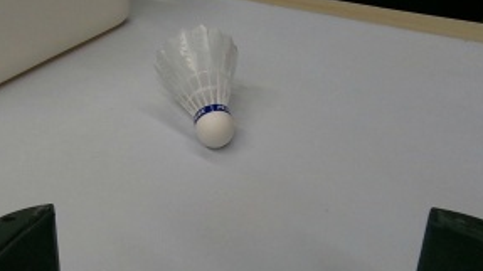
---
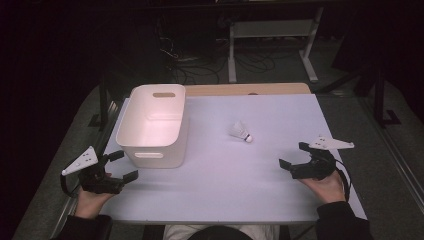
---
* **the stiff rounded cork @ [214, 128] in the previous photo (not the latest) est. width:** 2.5 centimetres.
